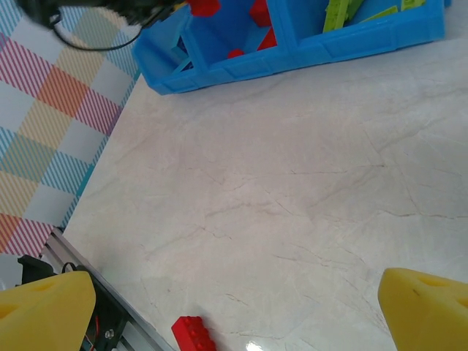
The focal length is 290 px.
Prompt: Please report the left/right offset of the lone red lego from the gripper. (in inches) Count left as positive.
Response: 1.8

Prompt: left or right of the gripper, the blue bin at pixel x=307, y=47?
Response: right

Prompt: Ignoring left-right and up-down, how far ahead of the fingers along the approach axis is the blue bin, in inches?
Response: 11.8

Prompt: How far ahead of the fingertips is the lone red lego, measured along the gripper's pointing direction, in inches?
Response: 5.5

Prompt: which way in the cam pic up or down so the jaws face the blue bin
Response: up

